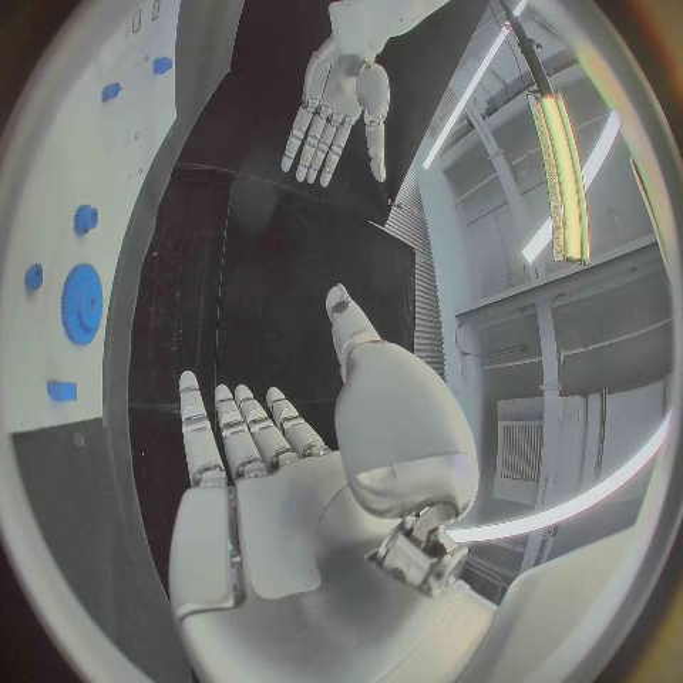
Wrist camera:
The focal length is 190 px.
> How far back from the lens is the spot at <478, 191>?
72 inches, roughly.
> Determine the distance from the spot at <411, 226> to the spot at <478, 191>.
Roughly 68 inches in a straight line.
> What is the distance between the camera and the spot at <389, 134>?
Depth: 32 inches.
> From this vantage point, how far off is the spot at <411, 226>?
Close to 50 inches.
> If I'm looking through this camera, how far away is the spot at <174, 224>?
21 inches, roughly.
